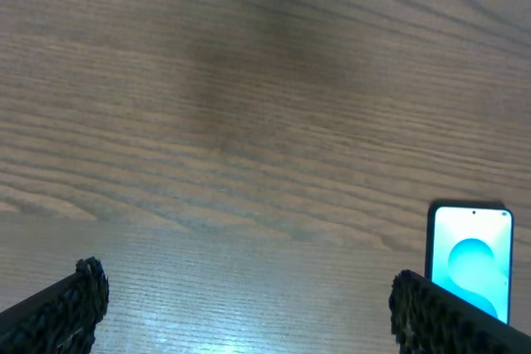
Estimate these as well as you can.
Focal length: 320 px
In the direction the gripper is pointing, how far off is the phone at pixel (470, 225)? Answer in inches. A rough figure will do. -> 6in along the approach axis.
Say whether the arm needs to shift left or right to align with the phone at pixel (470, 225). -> Confirmed: right.
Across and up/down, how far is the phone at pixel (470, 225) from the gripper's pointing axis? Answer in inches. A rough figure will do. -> Move 8in right and 3in down.
